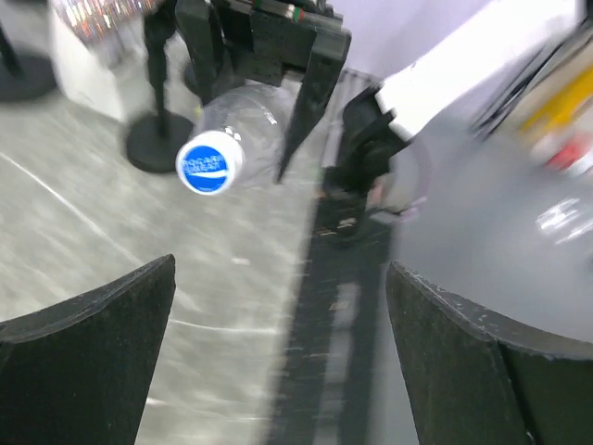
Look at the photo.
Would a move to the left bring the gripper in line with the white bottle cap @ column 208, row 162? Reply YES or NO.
YES
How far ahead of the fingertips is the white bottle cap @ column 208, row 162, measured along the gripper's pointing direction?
0.057 m
